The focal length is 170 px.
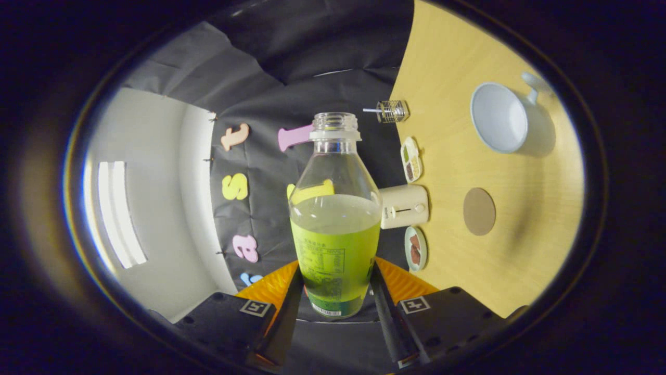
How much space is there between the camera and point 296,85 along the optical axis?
79.6 centimetres

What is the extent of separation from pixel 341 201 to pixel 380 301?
7.6 centimetres

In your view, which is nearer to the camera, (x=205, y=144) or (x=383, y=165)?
(x=383, y=165)

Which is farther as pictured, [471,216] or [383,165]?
[383,165]

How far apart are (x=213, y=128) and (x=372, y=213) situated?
1.442m

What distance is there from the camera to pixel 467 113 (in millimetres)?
209

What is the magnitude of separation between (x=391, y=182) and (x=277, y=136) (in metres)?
0.679

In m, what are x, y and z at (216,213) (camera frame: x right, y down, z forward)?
(-0.868, 0.189, 0.960)

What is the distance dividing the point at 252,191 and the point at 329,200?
0.959 meters

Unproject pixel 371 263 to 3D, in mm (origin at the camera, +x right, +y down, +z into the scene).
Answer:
(24, 60, 108)

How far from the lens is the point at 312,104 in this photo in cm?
81.0

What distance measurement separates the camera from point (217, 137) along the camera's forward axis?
938 mm

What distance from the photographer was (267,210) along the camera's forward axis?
2.942 ft

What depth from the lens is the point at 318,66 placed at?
2.184 feet

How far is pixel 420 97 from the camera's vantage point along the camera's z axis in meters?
0.413

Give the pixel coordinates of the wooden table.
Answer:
(520, 260)

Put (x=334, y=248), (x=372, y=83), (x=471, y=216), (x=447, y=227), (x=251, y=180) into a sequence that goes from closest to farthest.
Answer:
(x=334, y=248) → (x=471, y=216) → (x=447, y=227) → (x=372, y=83) → (x=251, y=180)

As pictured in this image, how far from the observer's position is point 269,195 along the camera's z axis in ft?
2.925
